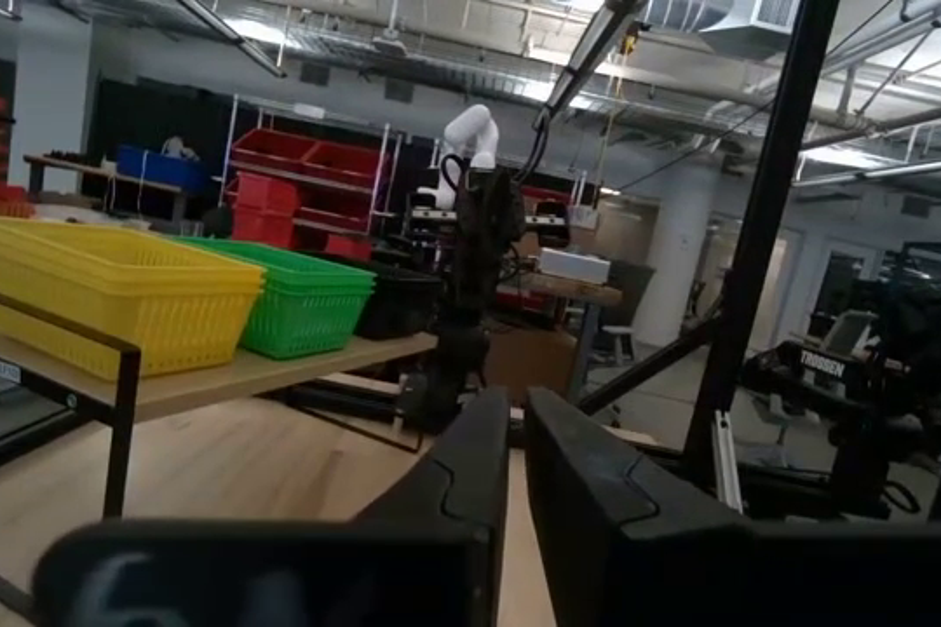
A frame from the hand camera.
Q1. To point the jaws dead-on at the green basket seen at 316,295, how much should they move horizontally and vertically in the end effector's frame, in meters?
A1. left: 0.132, down: 0.076

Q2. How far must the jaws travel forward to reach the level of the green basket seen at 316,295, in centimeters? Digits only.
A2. 31.8

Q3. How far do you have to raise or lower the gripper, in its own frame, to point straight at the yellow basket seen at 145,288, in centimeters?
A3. down: 3.5

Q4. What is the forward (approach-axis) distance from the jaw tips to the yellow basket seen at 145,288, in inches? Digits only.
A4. 7.9

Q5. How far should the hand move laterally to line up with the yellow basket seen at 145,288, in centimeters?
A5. left: 19.3

